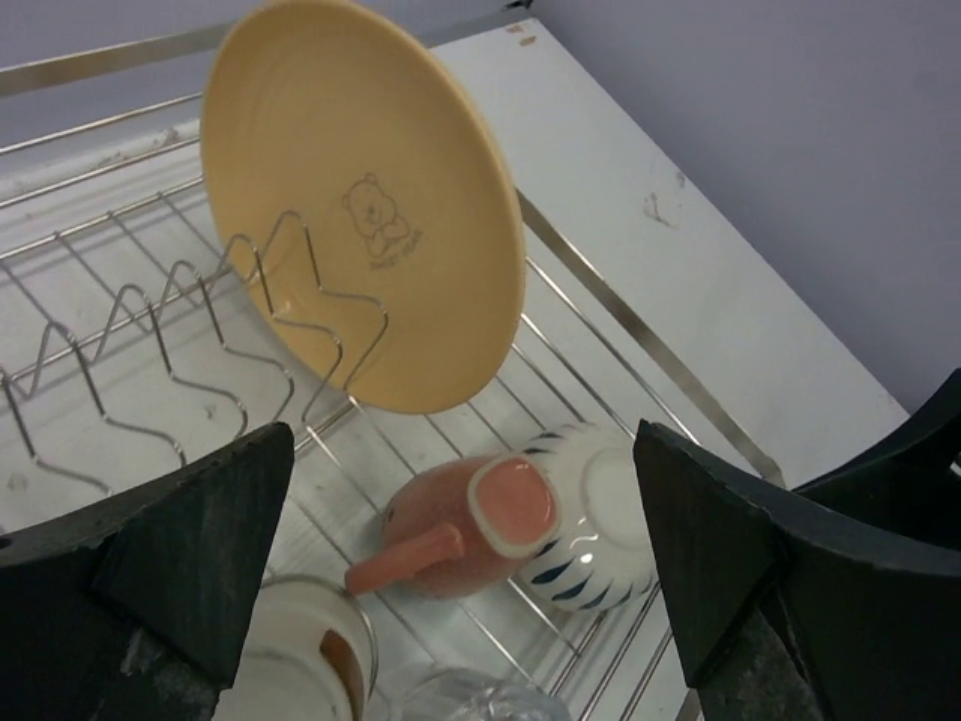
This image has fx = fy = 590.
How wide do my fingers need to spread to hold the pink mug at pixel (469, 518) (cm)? 5.9 centimeters, roughly.
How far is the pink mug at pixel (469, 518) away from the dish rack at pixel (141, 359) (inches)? Roughly 8.2 inches.
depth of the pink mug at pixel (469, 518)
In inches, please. Approximately 9.6 inches.
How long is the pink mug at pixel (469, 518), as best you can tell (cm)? I'd guess 9.9 centimeters.
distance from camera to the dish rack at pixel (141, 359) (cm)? 32.0 centimeters, roughly.
